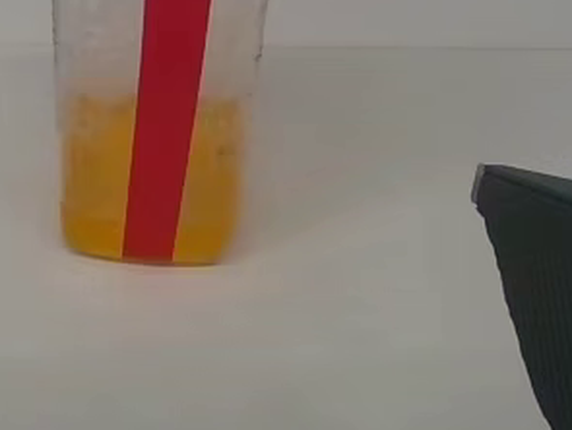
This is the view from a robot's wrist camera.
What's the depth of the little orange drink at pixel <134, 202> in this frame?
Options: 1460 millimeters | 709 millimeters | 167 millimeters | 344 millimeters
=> 167 millimeters
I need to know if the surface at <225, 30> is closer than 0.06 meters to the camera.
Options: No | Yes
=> No
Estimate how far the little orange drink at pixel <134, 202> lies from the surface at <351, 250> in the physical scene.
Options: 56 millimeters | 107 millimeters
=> 56 millimeters
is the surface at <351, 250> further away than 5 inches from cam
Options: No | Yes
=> Yes
